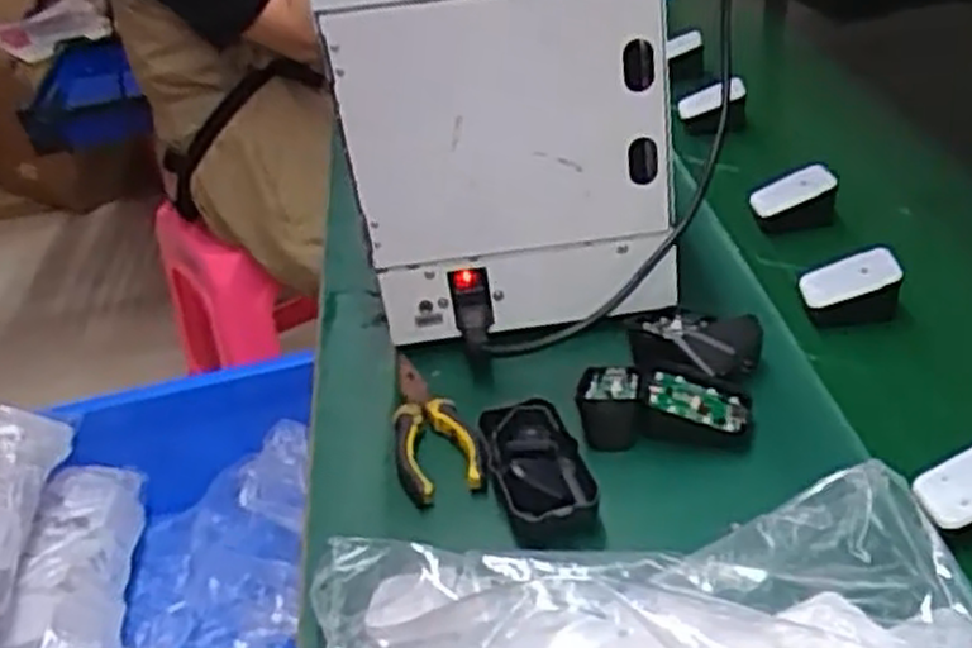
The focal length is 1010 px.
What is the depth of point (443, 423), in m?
0.66
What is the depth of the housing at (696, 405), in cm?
64.1
